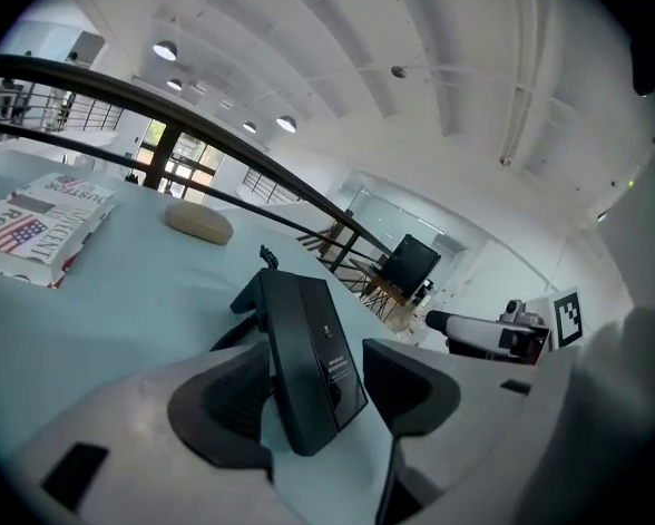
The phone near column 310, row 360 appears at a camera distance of 0.5 feet.
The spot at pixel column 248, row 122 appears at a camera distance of 14.9 feet.
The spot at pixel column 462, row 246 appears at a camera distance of 13.1 feet.
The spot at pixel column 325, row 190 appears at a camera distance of 13.1 feet.
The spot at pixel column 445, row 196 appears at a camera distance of 8.2 feet.
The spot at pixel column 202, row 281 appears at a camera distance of 0.8 feet.
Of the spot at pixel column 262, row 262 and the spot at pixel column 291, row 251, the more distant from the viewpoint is the spot at pixel column 291, row 251.
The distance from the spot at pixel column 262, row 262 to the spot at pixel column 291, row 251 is 0.7 feet.
